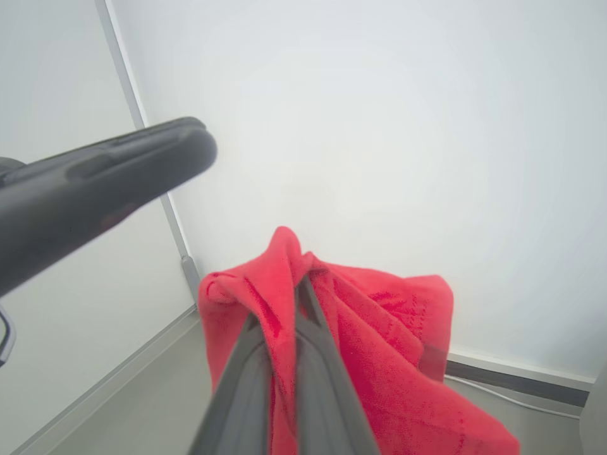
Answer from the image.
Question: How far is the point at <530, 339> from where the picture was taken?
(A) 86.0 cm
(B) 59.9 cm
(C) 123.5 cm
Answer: B

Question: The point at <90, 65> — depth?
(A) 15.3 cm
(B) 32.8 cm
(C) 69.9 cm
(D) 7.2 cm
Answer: C

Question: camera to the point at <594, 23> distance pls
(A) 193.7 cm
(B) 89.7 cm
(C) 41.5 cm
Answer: C

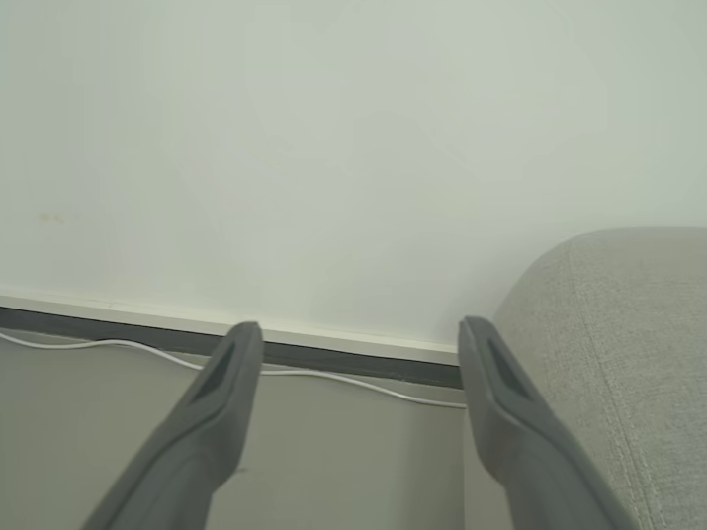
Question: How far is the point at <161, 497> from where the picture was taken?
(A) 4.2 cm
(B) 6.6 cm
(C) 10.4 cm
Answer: B

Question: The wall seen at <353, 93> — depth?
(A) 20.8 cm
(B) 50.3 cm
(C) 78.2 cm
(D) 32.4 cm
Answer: B

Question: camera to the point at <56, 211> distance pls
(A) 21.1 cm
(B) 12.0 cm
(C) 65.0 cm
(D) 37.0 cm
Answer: C

